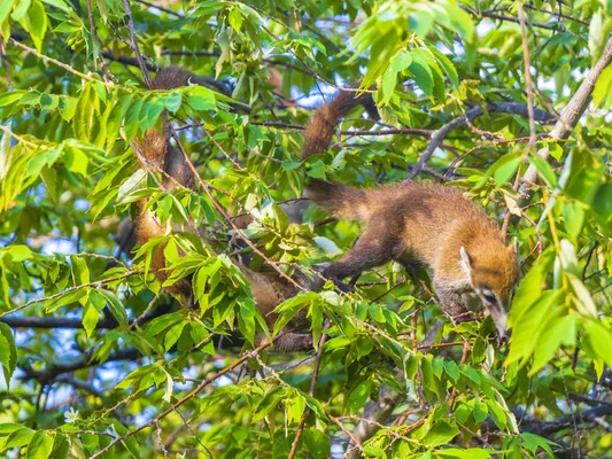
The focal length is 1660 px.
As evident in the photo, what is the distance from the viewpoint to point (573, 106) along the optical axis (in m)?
8.21

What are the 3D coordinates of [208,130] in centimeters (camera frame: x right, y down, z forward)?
(-49, -50, 835)

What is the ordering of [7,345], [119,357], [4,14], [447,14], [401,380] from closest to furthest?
[447,14], [4,14], [7,345], [401,380], [119,357]

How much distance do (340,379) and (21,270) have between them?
21.9 feet

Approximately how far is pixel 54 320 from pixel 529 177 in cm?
550

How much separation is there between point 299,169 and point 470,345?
2157 mm

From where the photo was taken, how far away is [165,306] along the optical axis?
13.7 meters

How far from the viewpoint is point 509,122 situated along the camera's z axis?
10962 mm

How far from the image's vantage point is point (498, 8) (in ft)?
39.7

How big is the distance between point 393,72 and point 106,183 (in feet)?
6.70

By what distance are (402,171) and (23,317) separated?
3.18m

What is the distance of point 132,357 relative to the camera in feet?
43.7

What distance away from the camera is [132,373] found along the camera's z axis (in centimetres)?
700

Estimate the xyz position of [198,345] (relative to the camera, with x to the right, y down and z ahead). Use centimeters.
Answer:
(-48, 51, 735)

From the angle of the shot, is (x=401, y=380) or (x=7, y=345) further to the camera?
(x=401, y=380)

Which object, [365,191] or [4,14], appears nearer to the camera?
[4,14]

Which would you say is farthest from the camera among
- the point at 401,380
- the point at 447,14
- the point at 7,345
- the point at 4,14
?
the point at 401,380

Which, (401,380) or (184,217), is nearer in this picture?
(184,217)

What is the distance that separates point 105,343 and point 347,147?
2.02 meters

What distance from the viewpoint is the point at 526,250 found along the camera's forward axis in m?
11.4

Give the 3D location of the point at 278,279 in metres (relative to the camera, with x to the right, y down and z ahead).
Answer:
(-0.21, 0.37, 12.43)

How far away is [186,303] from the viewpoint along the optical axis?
10.8 metres

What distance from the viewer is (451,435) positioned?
21.0ft
